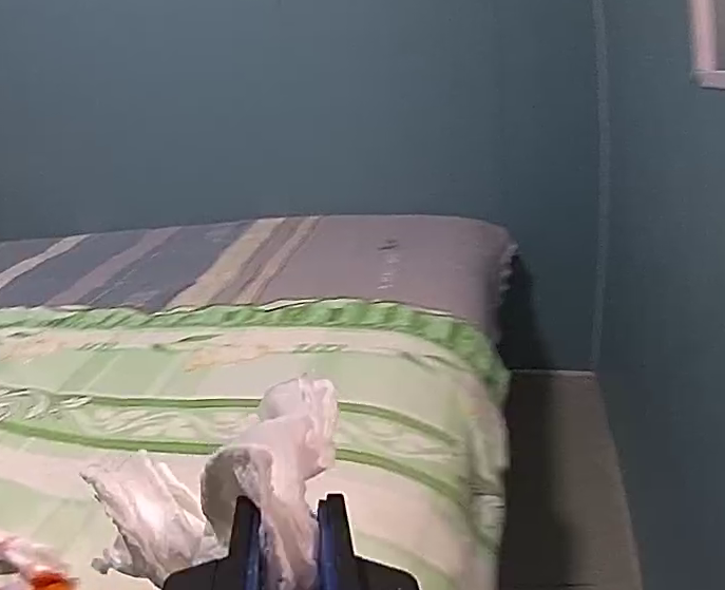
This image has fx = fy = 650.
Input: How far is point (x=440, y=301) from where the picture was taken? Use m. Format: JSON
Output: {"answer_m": 1.11}
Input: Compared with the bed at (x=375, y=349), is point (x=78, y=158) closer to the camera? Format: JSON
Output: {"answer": false}
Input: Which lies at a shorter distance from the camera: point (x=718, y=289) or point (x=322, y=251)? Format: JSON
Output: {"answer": "point (x=718, y=289)"}
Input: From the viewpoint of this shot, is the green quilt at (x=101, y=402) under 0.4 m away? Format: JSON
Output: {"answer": false}
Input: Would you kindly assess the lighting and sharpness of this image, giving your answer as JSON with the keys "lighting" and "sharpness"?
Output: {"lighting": "somewhat dim, with a dark shadow beside the bed", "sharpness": "slightly soft, with fine details smeared"}
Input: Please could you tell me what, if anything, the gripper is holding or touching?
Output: The gripper appears to have a crumpled, whitish, thin material between its jaws.
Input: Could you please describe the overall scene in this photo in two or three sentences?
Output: The photo shows a bed against a blue-green wall, covered with striped and patterned bedding in green, cream, grey and purplish tones. Dark gripper jaws reach in from the bottom edge, with crumpled whitish material nearby. A narrow strip of floor is visible between the bed and the wall on the right.
